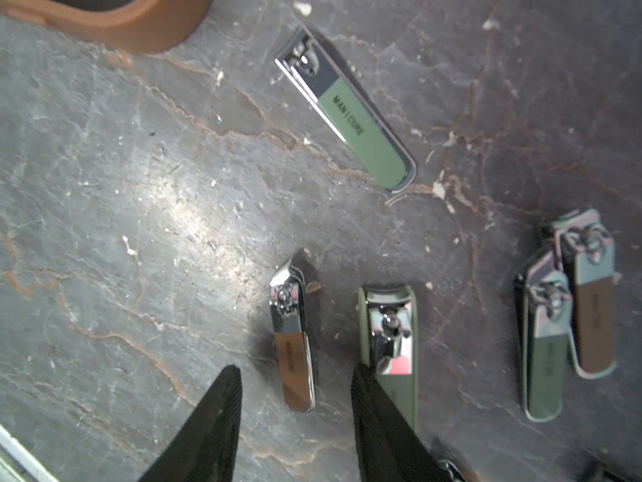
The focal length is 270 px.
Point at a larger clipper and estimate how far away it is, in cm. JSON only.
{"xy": [387, 312], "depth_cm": 8.9}
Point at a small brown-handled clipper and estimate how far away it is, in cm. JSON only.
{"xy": [585, 248], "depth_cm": 8.1}
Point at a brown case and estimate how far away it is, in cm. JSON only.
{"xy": [136, 25], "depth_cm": 8.0}
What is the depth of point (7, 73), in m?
0.103
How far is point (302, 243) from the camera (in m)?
0.101
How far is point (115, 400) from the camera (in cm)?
12.1
